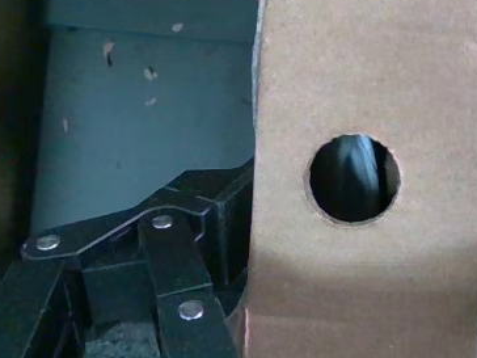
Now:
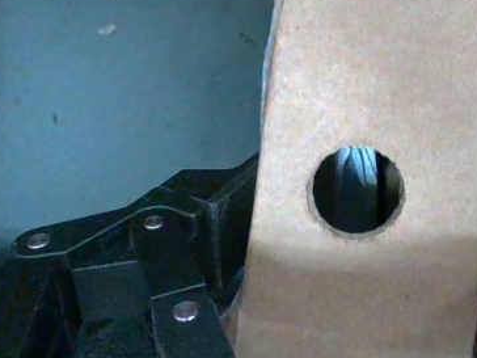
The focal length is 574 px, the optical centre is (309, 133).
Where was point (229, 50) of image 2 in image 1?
[234, 110]
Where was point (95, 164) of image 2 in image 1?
[146, 194]
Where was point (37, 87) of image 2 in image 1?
[106, 143]
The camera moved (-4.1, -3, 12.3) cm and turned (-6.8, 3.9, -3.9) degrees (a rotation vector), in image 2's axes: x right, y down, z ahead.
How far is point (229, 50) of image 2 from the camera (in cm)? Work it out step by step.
In image 1: (234, 110)
Lens distortion: small
Corrected for the turn = (234, 110) rotated by (6.8, -3.9, 3.9) degrees = (197, 34)
Shift in x = 197 − 229 = -32 px
Pixels from centre = 197 − 309 = -112 px
Depth = (focal length × move right − pixels from centre × move ahead) ÷ shift = (574 × (-4.1) − (-112) × 12.3) ÷ (-32) = (-2353.4 − (-1377.6)) ÷ (-32) = -975.8 ÷ (-32) = 30.5 cm
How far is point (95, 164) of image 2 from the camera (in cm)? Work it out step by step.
In image 1: (146, 194)
Lens distortion: small
Corrected for the turn = (146, 194) rotated by (6.8, -3.9, 3.9) degrees = (102, 114)
Shift in y = 114 − 164 = -50 px
Pixels from centre = 114 − 133 = -19 px
Depth = (focal length × move down − pixels from centre × move ahead) ÷ shift = (574 × (-3) − (-19) × 12.3) ÷ (-50) = (-1722 − (-233.7)) ÷ (-50) = -1488.3 ÷ (-50) = 29.8 cm
